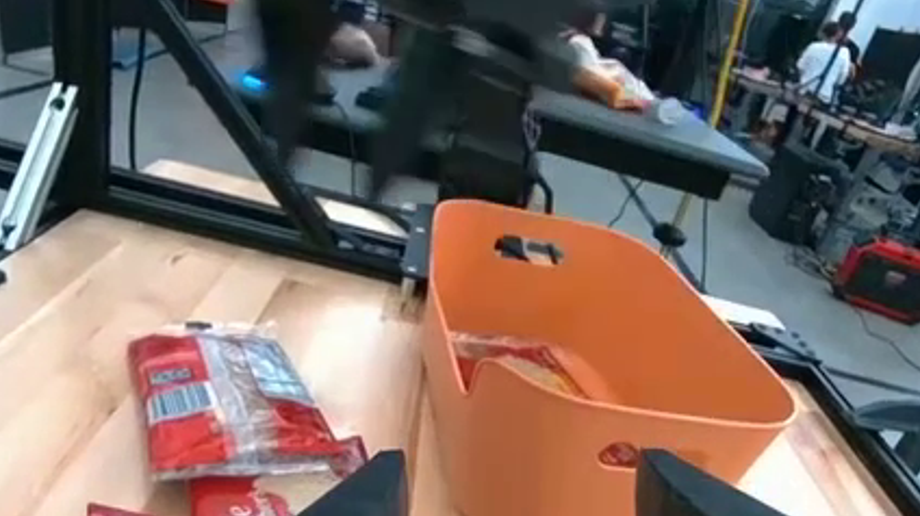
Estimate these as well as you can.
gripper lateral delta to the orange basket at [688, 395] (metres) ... right by 0.145
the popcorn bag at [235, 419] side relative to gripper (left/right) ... left
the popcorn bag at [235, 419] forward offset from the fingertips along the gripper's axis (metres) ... 0.266
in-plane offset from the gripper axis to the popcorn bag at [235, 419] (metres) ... left by 0.141 / down by 0.120
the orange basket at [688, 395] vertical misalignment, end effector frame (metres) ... down by 0.143
